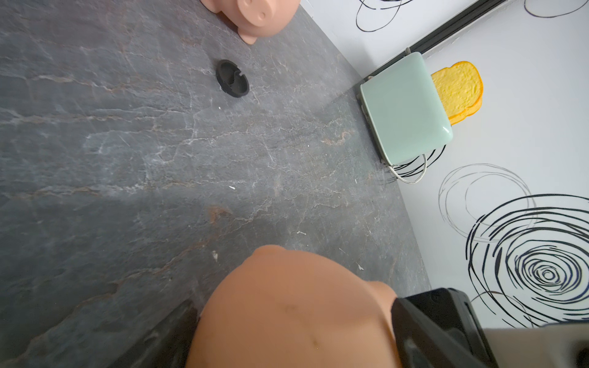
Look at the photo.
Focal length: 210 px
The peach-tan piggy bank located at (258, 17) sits 23 cm from the gripper's fingertips.
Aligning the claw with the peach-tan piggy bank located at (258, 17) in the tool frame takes 3 cm to the left and 13 cm up.
